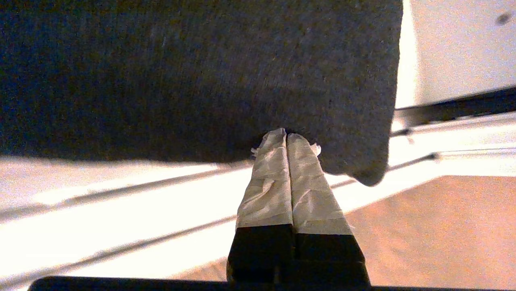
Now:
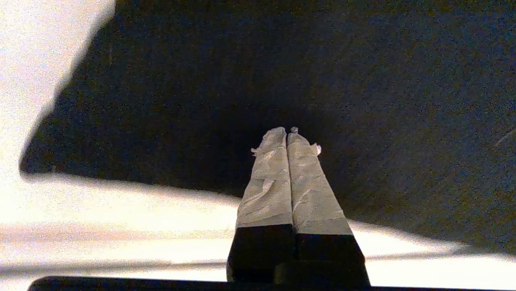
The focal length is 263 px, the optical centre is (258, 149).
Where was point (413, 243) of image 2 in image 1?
[184, 168]
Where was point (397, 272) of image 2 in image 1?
[176, 205]
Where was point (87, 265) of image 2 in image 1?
out of view
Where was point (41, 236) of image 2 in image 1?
out of view
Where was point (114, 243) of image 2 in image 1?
out of view
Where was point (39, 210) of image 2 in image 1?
out of view
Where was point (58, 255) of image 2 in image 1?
out of view
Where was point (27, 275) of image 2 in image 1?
out of view
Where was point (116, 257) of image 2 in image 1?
out of view
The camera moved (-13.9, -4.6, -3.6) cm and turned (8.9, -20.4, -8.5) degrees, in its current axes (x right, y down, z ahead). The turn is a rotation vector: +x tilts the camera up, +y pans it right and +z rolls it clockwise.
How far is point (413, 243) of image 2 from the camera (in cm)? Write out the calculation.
Match in image 1: (184, 168)
Lens distortion: small
Corrected for the turn = (184, 168) rotated by (-8.9, 20.4, 8.5) degrees = (274, 205)
Disparity in x = 274 - 413 = -139 px
Pixels from centre = 274 - 258 = 16 px
Depth = (focal length * move right - pixels from centre * move ahead) / disparity = (263 * (-13.9) - 16 * (-3.6)) / (-139) = (-3655.7 - (-57.6)) / (-139) = -3598.1 / (-139) = 25.9 cm
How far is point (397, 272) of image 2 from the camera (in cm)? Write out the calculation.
Match in image 1: (176, 205)
Lens distortion: small
Corrected for the turn = (176, 205) rotated by (-8.9, 20.4, 8.5) degrees = (260, 240)
Disparity in x = 260 - 397 = -137 px
Pixels from centre = 260 - 258 = 2 px
Depth = (focal length * move right - pixels from centre * move ahead) / disparity = (263 * (-13.9) - 2 * (-3.6)) / (-137) = (-3655.7 - (-7.2)) / (-137) = -3648.5 / (-137) = 26.6 cm
